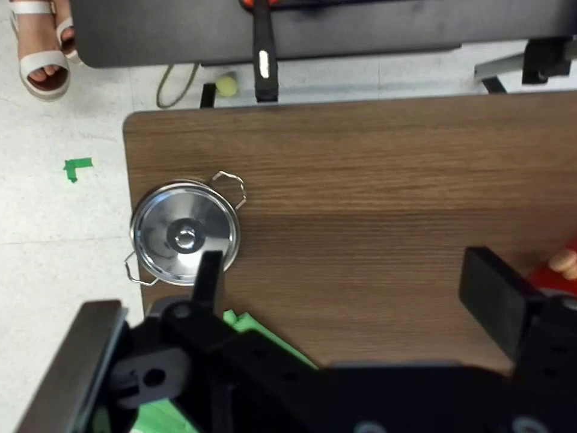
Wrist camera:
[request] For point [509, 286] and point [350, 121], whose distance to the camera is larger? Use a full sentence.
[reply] Between point [509, 286] and point [350, 121], the object deeper in the scene is point [350, 121].
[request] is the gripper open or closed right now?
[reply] it's open, with a wide gap between the jaws.
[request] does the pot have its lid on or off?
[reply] the lid is on.
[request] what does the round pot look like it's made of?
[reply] shiny metal
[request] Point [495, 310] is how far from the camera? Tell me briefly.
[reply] The range from the camera to point [495, 310] is 0.141 m.
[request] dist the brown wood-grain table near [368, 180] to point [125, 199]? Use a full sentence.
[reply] Measured point to point, the brown wood-grain table near [368, 180] and point [125, 199] are 0.929 m apart.
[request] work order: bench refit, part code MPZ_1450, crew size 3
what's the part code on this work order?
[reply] the part code is MPZ_1450.
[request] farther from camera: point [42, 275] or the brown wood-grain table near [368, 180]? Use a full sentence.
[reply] Between point [42, 275] and the brown wood-grain table near [368, 180], the greater distance from the camera belongs to point [42, 275].
